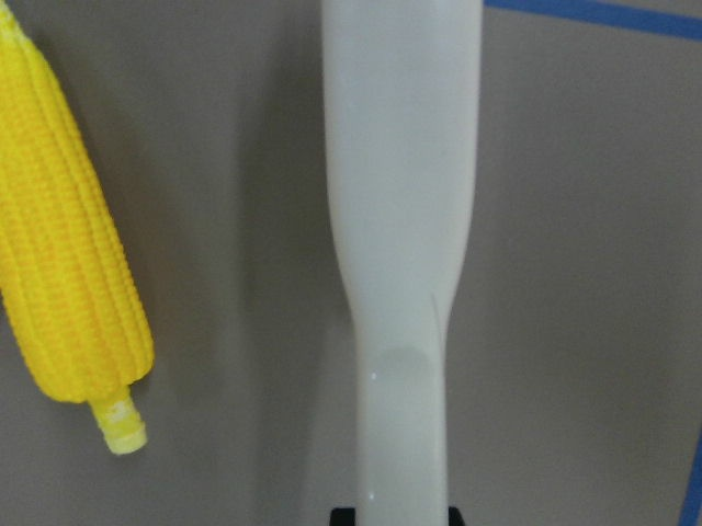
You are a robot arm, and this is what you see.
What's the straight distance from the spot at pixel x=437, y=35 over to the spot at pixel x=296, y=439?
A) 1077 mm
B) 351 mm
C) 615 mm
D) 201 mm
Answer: D) 201 mm
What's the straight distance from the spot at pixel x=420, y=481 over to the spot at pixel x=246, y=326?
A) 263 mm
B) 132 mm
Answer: B) 132 mm
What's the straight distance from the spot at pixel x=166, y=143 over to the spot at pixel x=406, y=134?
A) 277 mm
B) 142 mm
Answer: B) 142 mm
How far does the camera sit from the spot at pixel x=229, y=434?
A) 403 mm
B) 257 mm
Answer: B) 257 mm
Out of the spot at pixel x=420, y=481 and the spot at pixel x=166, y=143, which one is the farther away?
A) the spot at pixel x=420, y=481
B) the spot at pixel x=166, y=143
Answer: B) the spot at pixel x=166, y=143
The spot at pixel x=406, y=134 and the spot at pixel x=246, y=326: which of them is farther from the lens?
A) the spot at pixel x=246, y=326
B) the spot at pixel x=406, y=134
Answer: A) the spot at pixel x=246, y=326
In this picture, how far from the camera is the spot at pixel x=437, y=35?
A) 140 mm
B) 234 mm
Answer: A) 140 mm
